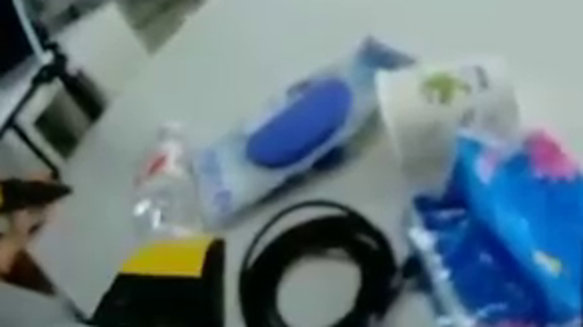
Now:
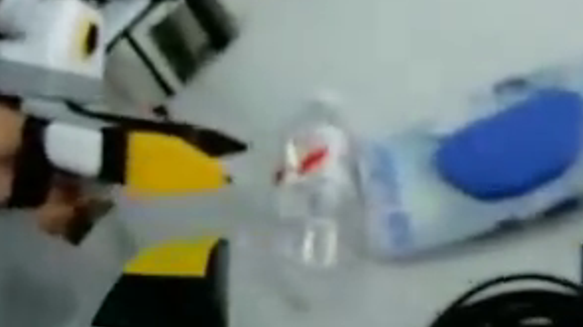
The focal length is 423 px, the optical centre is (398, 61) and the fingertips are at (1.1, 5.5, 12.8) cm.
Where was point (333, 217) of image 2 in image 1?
[175, 202]
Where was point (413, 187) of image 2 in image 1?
[231, 171]
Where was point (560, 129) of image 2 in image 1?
[327, 107]
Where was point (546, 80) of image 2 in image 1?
[322, 77]
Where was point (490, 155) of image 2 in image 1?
[279, 136]
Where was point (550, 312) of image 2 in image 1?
[328, 231]
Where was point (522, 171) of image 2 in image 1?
[301, 141]
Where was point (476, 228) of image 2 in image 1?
[271, 187]
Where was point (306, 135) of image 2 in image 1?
[152, 153]
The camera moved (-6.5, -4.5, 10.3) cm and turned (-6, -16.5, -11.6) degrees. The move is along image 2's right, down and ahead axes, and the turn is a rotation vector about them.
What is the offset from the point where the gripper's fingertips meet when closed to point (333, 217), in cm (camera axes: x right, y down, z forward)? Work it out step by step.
In image 1: (175, 202)
Lens distortion: large, but it mostly cancels out here
Without the rotation = (175, 202) rotated by (6, 16.5, 11.6) degrees = (300, 113)
Shift in y = 113 - 217 = -104 px
Pixels from centre = 113 - 61 = 52 px
Depth = (focal length * move down - pixels from centre * move ahead) / shift = (423 * (-4.5) - 52 * 10.3) / (-104) = (-1903.5 - 535.6) / (-104) = -2439.1 / (-104) = 23.5 cm
Right of the camera ≈ -3.8 cm
Down from the camera ≈ 9.2 cm
From the fingertips = (right, down, depth) - fingertips = (-3.8, 9.2, 23.5) - (1.1, 5.5, 12.8) = (-4.9, 3.7, 10.7) cm
Would the fingertips close on that exact spot? no
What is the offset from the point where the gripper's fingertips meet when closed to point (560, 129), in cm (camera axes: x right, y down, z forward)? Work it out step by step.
In image 1: (327, 107)
Lens distortion: too large to triangulate
Estimated depth ≈ 25.9 cm
Right of the camera ≈ 10.6 cm
Down from the camera ≈ 4.4 cm
From the fingertips = (right, down, depth) - fingertips = (10.6, 4.4, 25.9) - (1.1, 5.5, 12.8) = (9.5, -1.1, 13.1) cm
Would the fingertips close on that exact spot? no
